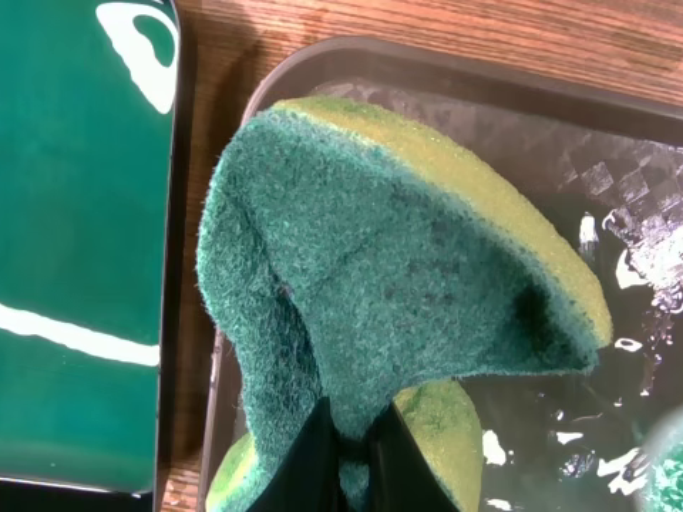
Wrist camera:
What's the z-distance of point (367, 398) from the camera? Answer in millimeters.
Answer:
81 mm
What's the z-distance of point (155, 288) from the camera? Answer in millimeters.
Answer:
224 mm
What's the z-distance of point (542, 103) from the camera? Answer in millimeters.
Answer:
190 mm
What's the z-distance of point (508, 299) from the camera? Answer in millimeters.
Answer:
73 mm
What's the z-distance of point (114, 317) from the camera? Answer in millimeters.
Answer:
230 mm
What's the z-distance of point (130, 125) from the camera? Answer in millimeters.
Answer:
202 mm
